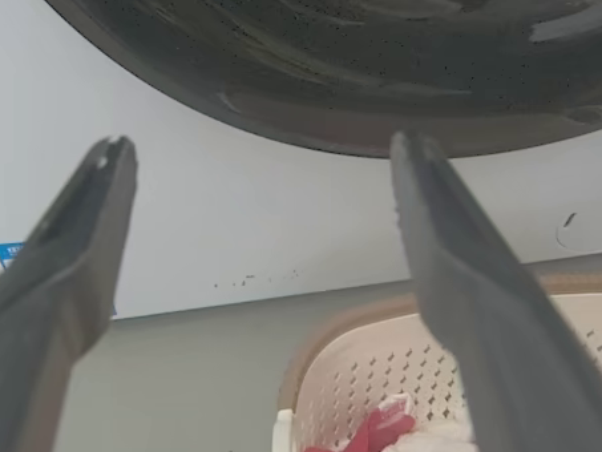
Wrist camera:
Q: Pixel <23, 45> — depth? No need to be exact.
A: 33 cm
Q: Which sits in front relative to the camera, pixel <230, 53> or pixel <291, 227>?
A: Pixel <230, 53>
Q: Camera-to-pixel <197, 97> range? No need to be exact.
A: 33 cm
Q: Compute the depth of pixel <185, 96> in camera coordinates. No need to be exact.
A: 33 cm
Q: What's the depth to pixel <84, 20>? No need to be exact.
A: 29 cm
